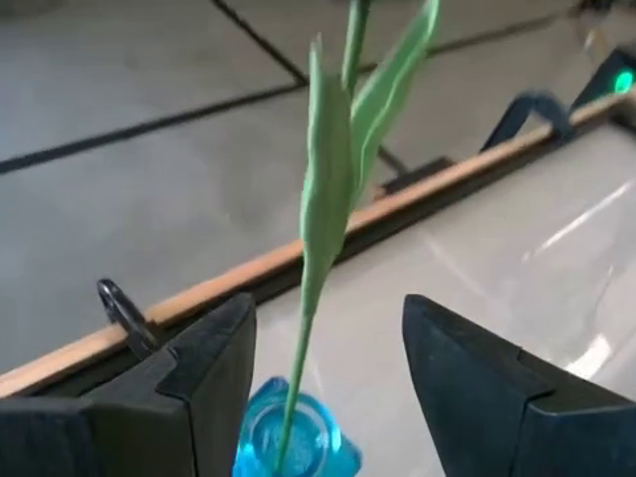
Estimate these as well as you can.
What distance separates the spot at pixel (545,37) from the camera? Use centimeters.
Its depth is about 307.1 centimeters.
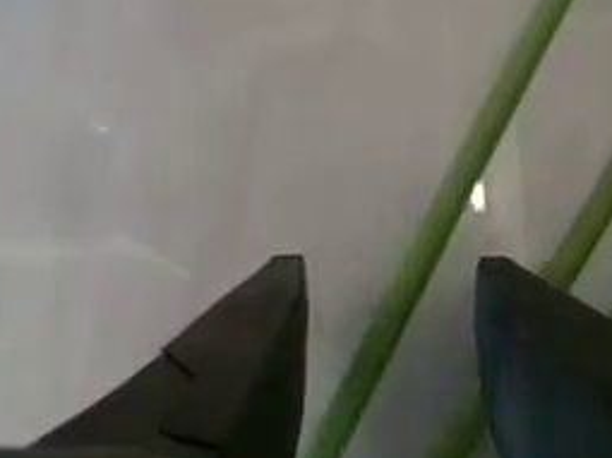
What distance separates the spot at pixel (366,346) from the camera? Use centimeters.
Its depth is about 11.2 centimeters.
